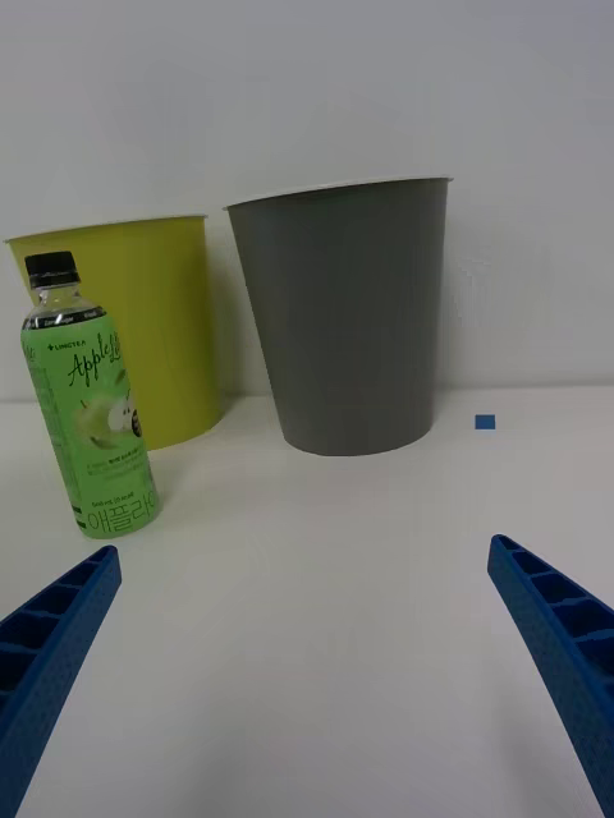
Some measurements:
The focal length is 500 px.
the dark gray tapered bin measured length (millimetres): 228
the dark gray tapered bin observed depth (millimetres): 408
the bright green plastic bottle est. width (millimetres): 60
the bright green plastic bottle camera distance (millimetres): 338
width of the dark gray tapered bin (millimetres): 162
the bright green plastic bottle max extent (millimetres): 205
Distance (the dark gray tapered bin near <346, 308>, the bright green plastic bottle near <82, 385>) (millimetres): 207
